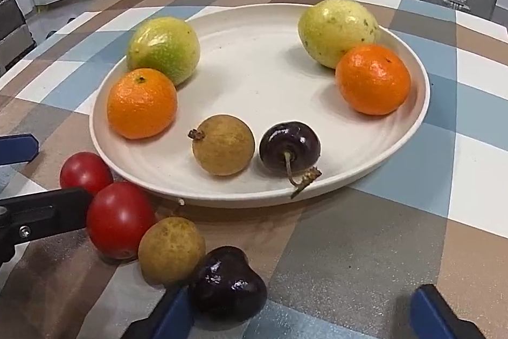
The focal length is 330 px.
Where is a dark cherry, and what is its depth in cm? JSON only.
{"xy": [228, 285], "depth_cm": 11.6}
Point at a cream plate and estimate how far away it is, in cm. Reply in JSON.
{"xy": [264, 57], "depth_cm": 24.2}
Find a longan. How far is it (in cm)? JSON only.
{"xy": [171, 251], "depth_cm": 12.3}
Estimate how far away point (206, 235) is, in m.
0.154
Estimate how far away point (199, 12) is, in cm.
32.9
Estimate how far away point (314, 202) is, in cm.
16.6
